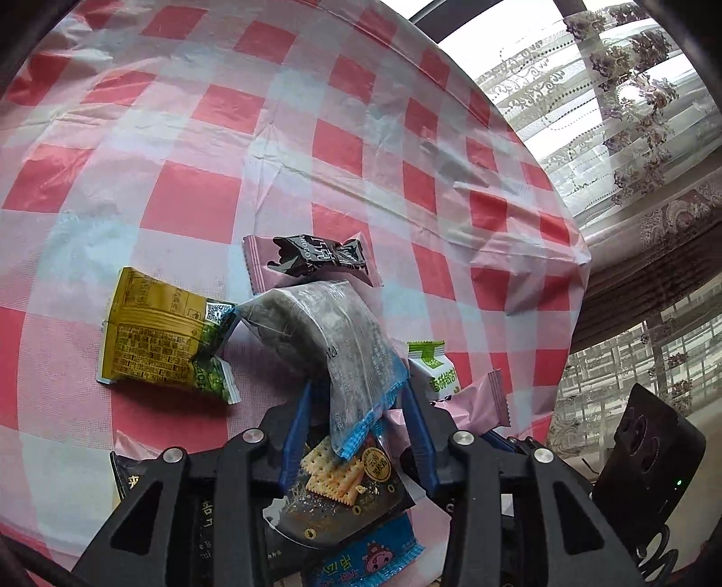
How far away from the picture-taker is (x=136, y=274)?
0.090 metres

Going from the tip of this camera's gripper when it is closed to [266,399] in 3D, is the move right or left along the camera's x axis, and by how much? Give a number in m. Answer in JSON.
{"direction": "left", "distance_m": 0.044}

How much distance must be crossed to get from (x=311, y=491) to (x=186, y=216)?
0.495 feet

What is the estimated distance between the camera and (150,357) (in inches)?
3.40

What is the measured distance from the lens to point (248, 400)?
0.121 m

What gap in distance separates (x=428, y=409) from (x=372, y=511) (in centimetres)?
5.6

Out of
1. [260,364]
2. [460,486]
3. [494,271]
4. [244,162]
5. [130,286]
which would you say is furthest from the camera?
[494,271]

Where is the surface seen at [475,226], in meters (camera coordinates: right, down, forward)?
(0.156, -0.111, 0.327)

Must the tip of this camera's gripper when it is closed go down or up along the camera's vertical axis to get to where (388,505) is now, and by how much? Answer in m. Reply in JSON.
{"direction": "down", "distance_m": 0.054}

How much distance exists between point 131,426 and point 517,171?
1.714ft

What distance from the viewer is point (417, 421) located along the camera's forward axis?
88 millimetres

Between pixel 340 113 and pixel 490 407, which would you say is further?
pixel 340 113

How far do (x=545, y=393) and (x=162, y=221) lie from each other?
469 mm

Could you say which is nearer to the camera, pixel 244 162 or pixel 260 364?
pixel 260 364

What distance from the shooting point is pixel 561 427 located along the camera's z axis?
134.6 centimetres

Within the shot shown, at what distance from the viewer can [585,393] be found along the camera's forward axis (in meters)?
1.279

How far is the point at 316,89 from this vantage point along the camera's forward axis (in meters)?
0.216

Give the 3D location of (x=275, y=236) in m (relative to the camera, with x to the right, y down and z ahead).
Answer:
(-0.050, -0.047, 0.163)

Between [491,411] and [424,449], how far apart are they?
0.300 ft

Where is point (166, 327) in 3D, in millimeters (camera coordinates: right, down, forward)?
(-75, 6, 91)

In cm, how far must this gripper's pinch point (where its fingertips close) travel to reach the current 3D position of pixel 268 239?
9.5

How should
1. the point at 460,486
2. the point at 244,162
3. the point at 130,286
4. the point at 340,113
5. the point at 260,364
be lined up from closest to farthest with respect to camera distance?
the point at 460,486 → the point at 130,286 → the point at 260,364 → the point at 244,162 → the point at 340,113

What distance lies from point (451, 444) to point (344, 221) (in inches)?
7.09

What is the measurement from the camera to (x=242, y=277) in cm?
14.1

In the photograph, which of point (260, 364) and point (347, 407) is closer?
point (347, 407)

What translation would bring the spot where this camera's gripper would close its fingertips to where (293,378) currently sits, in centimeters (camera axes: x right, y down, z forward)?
(-3.2, 0.0, 0.9)

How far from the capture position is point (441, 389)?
0.172 metres
